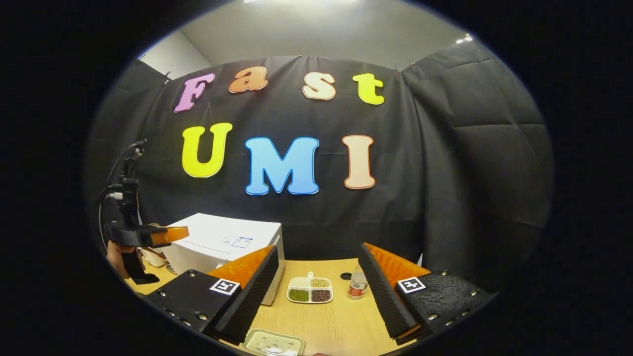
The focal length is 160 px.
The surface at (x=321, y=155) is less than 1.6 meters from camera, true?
Yes.
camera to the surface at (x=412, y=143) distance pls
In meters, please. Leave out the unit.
0.640
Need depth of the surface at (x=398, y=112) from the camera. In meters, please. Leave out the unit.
0.674
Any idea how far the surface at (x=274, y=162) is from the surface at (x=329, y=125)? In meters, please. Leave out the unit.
0.315
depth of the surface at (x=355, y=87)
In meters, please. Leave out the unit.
0.676
